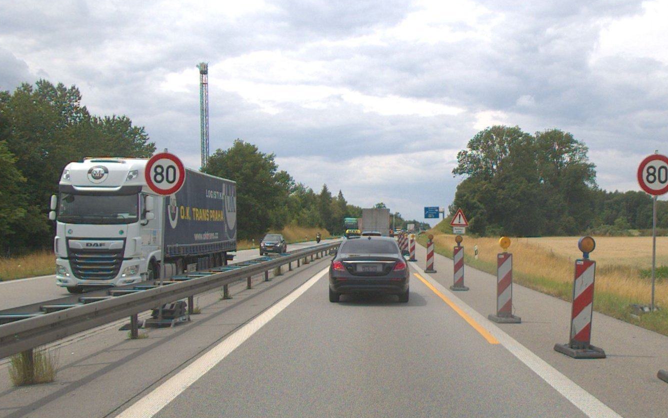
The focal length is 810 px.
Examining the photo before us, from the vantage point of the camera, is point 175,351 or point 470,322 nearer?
point 175,351

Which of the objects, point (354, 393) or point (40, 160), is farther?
point (40, 160)

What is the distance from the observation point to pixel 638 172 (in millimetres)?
14589

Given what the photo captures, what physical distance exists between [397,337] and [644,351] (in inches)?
141

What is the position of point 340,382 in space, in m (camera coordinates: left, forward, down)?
(-0.07, 8.35, 1.71)

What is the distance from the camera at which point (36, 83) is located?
82110 millimetres

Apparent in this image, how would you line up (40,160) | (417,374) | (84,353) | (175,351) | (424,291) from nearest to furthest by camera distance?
(417,374) → (175,351) → (84,353) → (424,291) → (40,160)

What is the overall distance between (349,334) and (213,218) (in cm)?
2275

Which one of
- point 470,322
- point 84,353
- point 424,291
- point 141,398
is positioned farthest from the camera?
point 424,291

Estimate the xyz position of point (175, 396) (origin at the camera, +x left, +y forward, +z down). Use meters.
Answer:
(1.49, 7.67, 1.68)

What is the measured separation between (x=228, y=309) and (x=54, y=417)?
1043 cm

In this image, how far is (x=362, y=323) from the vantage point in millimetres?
14016

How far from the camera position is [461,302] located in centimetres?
1816

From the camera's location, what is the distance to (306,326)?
13569 mm

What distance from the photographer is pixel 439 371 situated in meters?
9.05

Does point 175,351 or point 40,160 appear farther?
point 40,160

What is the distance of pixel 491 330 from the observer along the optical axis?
12.8m

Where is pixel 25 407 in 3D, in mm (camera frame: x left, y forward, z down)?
(2874, 7704, 1768)

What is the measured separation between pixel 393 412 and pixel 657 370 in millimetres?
3519

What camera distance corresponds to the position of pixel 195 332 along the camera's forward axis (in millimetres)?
13253

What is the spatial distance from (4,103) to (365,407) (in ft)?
257

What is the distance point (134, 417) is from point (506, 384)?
3.69m

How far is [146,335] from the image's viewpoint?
1327 centimetres
